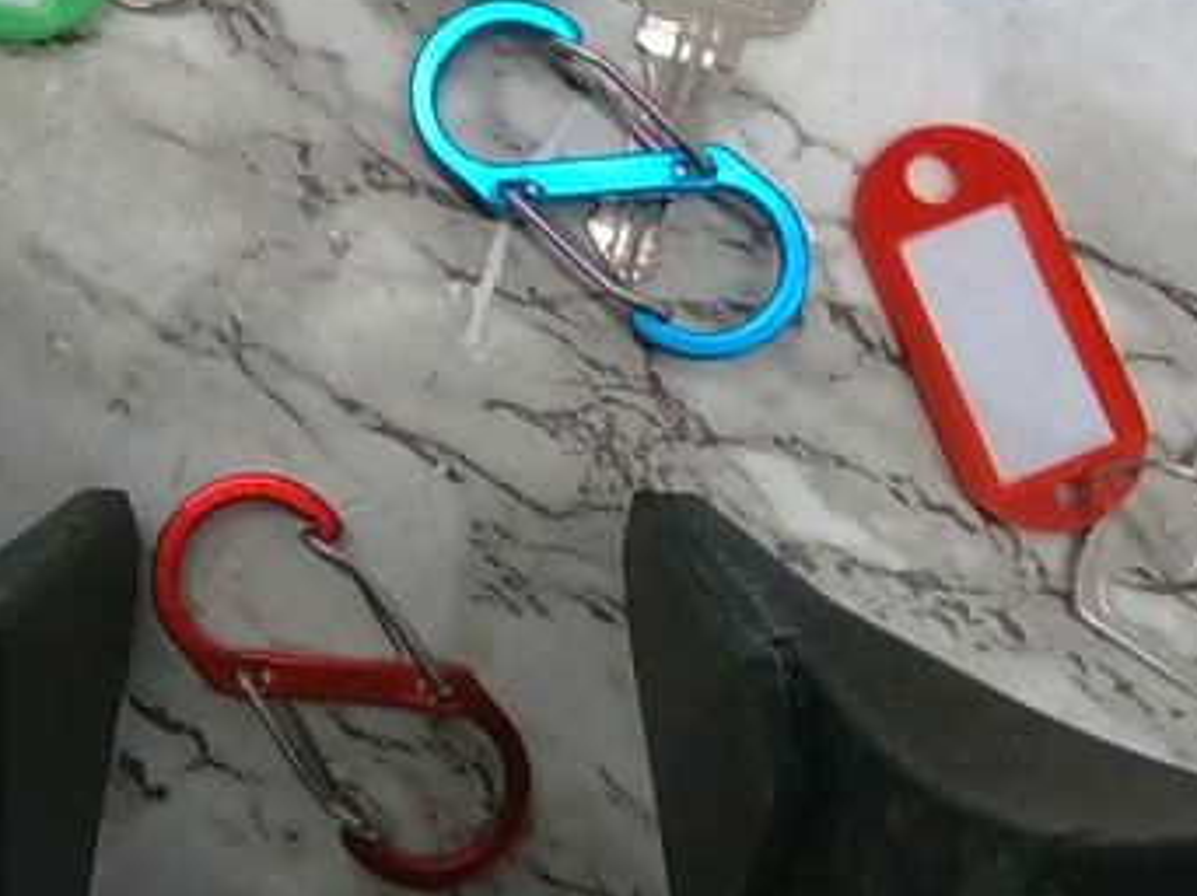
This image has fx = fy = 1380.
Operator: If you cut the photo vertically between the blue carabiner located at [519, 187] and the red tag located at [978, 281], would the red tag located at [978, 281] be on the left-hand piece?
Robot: no
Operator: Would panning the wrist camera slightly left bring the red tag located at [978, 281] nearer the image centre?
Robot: no
